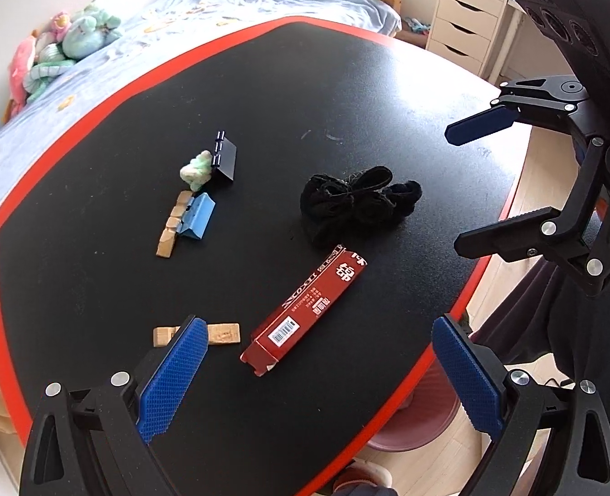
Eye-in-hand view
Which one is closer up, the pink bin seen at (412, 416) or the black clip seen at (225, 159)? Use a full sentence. Of the pink bin seen at (412, 416) and the black clip seen at (225, 159), the lower depth value goes to the black clip.
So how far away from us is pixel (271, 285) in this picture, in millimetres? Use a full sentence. Relative to the camera, pixel (271, 285) sits at a depth of 174mm.
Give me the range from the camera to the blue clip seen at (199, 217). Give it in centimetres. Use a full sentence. The depth of the blue clip seen at (199, 217) is 18.9cm.
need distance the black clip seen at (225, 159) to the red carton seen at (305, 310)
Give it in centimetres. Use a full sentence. A string stretched from the black clip seen at (225, 159) to the red carton seen at (305, 310) would measure 13.5cm.
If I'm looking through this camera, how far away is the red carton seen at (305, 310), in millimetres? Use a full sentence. The z-distance from the camera to the red carton seen at (305, 310) is 150mm.
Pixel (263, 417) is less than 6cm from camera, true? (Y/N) N.
